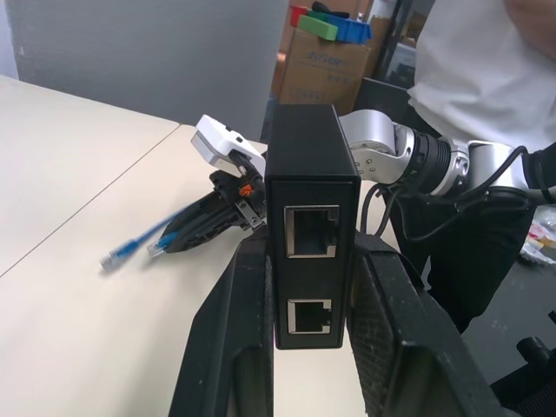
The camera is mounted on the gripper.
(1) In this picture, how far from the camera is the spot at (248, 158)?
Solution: 319 mm
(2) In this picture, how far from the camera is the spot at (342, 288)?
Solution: 83 mm
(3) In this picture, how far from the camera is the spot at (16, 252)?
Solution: 348 mm
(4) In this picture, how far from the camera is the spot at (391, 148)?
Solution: 328 mm
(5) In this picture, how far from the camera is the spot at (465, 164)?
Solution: 344 mm
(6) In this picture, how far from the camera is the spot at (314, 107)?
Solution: 112 mm
